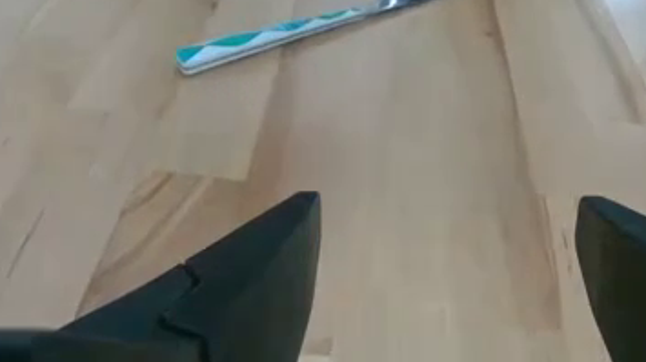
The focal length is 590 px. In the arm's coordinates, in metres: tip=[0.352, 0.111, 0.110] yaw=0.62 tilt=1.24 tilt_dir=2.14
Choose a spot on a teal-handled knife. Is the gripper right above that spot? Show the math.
Teal-handled knife: pixel (304, 28)
Going straight down, the gripper lands: below the picture
Offset right in the picture ≈ -0.055 m
Offset up in the picture ≈ 0.238 m
Picture right, in the arm's axes = (cos(yaw), sin(yaw)) = (cos(0.62), sin(0.62)) = (0.814, 0.581)
Picture up, in the arm's axes = (-sin(yaw), cos(yaw)) = (-0.581, 0.814)
Move = offset right × picture right + offset up × picture up = -0.055 × (0.814, 0.581) + 0.238 × (-0.581, 0.814) = (-0.183, 0.162) m
Target = tip + move = (0.352, 0.111) + (-0.183, 0.162) = (0.169, 0.273) m
Distance to move = √((-0.183)² + 0.162²) = 0.244 m
Lined up (within 0.02 m)? 0.244 ≥ 0.02, so no
